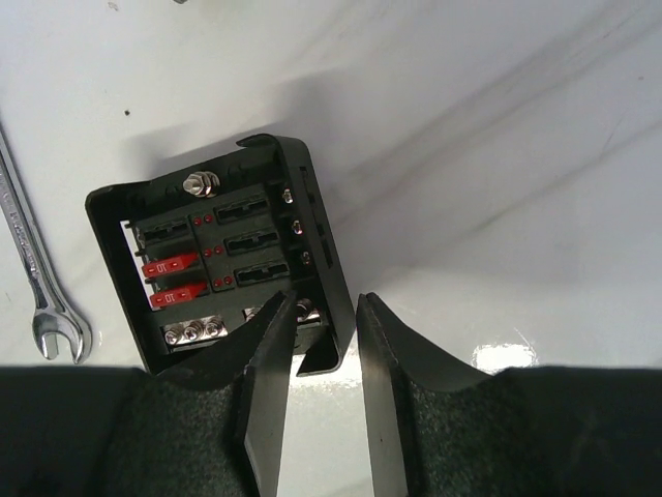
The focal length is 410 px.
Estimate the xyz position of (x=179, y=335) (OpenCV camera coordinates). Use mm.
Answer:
(-63, 34, 165)

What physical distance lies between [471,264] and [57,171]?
0.639 feet

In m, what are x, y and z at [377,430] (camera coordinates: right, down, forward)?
(0.010, 0.041, 0.092)

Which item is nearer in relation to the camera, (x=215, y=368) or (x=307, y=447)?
(x=215, y=368)

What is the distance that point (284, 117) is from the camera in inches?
6.39

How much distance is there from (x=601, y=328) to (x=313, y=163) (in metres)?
0.128

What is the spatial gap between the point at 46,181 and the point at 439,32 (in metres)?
0.190

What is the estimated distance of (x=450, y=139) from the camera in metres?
0.150

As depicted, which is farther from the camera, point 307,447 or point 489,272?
point 307,447

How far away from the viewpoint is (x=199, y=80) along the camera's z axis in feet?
0.547

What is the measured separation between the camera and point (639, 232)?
0.143 metres

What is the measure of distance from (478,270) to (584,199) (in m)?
0.045

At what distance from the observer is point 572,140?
14.1cm

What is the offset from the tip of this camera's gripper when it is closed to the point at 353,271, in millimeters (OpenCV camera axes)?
(14, -9, 22)

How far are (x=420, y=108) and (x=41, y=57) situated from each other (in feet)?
0.557

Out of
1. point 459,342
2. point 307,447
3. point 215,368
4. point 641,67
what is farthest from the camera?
point 307,447

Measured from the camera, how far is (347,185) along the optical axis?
163mm

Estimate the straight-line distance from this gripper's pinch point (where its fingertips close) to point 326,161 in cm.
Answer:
5.6

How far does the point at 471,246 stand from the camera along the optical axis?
15.7 cm

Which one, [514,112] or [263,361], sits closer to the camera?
[263,361]

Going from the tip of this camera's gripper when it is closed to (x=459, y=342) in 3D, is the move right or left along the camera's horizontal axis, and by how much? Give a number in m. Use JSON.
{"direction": "right", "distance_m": 0.057}

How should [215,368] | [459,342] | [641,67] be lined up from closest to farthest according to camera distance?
[215,368], [641,67], [459,342]

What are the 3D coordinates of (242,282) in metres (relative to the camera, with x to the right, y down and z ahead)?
(-0.034, 0.012, 0.152)

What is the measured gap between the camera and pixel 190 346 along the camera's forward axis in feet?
0.541

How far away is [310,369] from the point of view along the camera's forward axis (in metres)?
0.148

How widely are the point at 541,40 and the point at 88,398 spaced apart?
16.1 centimetres

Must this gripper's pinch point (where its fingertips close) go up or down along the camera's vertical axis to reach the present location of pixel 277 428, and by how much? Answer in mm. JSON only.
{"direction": "down", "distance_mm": 27}
